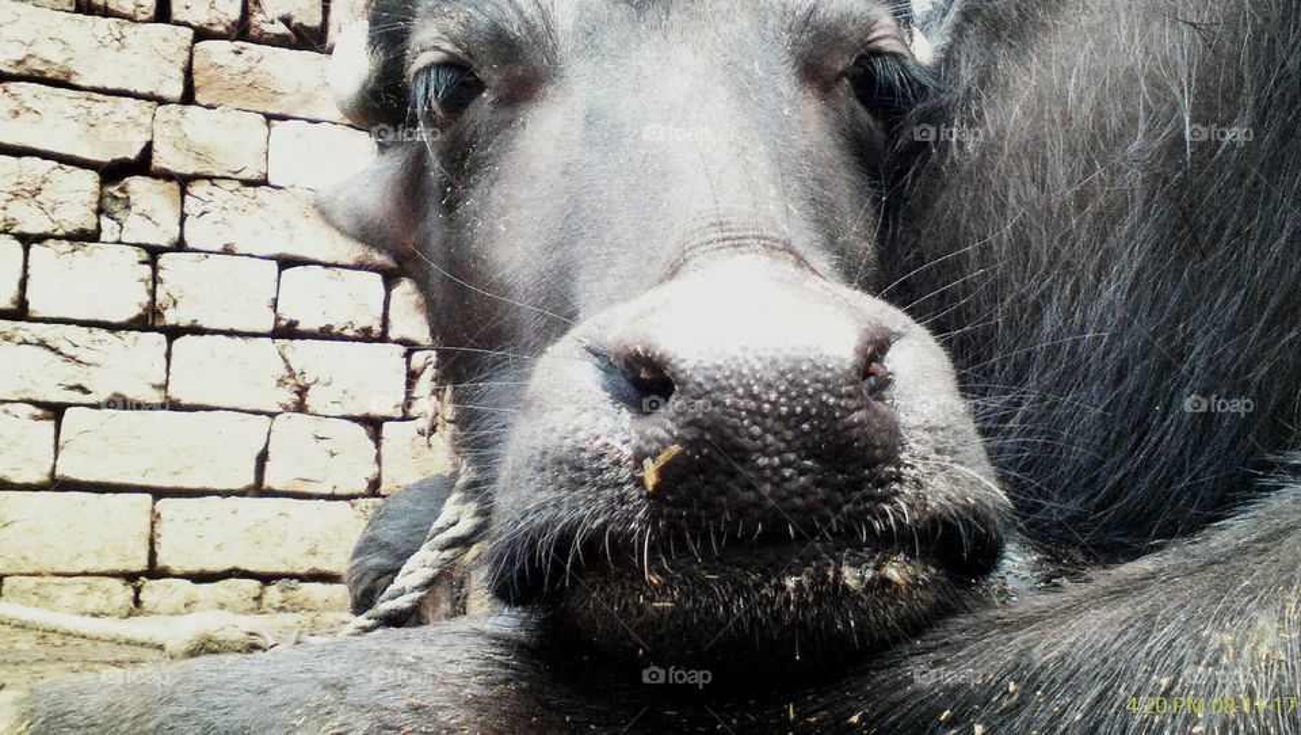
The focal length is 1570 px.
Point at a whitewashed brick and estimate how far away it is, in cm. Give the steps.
Pixel: (287, 376)
Endpoints: (171, 370), (404, 381)
Apparent size = sqrt((404 - 171)^2 + (381 - 370)^2) = 233 px
True size: about 22.0 cm
Depth = focal length * true size / apparent size = 1570 * 22.0 / 233 = 148.2 cm
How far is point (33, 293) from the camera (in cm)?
139.7
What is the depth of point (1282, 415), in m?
0.42
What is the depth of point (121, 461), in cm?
140.7
